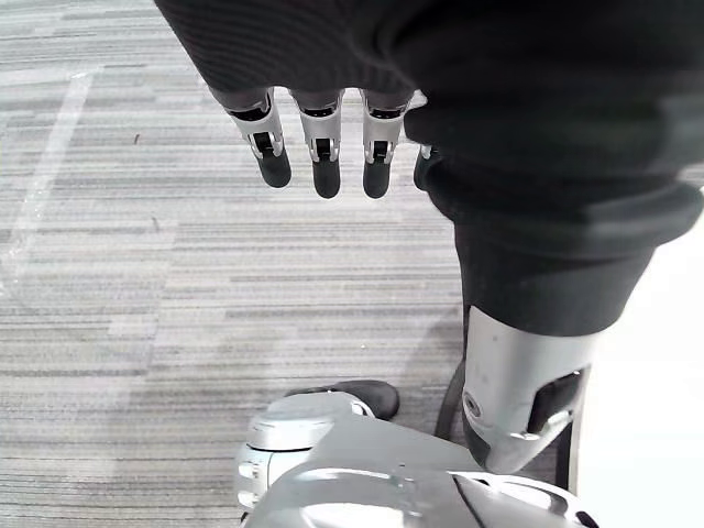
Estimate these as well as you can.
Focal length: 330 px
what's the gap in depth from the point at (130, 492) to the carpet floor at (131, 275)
10cm
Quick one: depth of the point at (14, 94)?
70cm
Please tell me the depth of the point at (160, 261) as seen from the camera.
57cm
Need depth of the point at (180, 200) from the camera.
61cm
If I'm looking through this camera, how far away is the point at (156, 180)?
63cm
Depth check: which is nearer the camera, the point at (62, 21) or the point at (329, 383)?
the point at (329, 383)
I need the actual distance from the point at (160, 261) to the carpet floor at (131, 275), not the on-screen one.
5cm
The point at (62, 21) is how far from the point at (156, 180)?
60cm
